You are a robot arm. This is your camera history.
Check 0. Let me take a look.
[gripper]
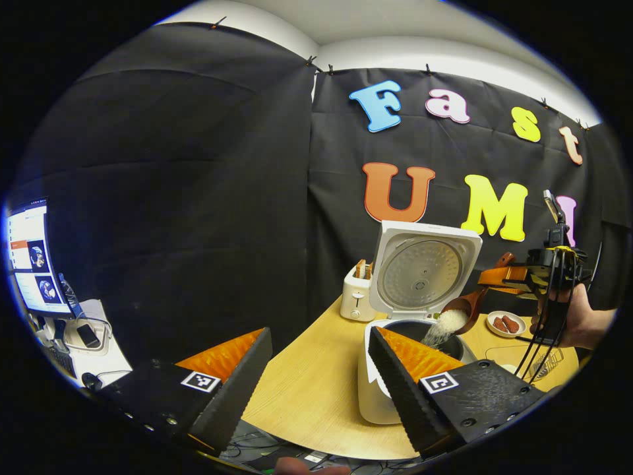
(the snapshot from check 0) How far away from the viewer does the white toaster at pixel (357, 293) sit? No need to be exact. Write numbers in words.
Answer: Six hundred thirty-nine millimetres
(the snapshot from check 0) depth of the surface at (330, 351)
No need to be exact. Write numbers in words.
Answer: Four hundred ninety-two millimetres
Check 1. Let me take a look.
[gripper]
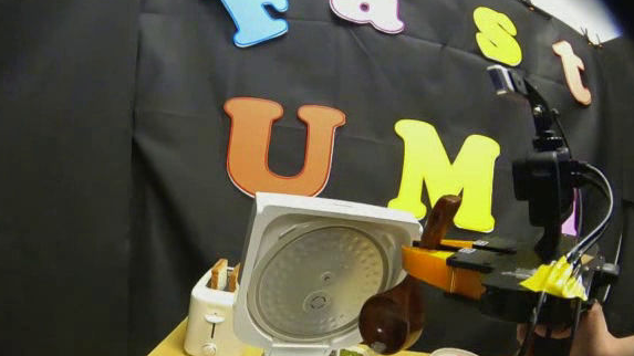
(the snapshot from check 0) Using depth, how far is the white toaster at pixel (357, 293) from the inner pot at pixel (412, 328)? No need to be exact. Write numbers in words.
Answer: Two hundred forty-six millimetres
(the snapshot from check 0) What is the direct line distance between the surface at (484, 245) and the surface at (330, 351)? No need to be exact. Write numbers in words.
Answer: Seven hundred eighty-two millimetres
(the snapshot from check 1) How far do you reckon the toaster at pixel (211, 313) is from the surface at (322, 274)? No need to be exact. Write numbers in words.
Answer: Two hundred ninety-seven millimetres
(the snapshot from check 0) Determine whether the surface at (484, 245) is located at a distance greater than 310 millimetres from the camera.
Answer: Yes
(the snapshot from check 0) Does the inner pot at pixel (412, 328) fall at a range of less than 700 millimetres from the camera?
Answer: Yes
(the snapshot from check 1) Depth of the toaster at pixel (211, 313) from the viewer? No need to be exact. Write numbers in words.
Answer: Five hundred ninety-five millimetres
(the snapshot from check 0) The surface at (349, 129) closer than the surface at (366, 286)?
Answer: No
